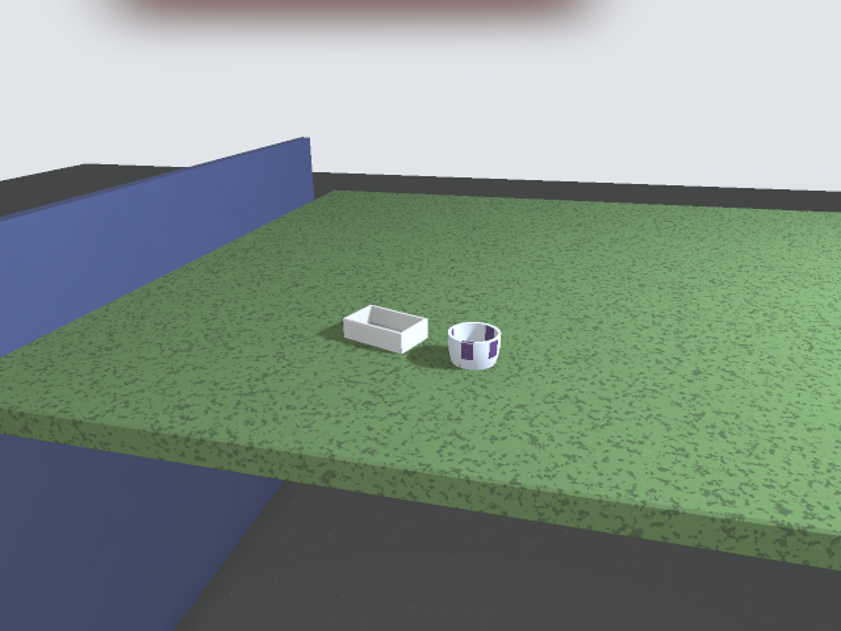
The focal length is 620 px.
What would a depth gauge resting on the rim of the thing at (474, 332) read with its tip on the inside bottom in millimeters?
~27 millimeters
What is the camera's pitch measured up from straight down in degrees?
~68°
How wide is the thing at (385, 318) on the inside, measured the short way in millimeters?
~41 millimeters
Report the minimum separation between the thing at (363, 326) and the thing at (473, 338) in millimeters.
~41 millimeters
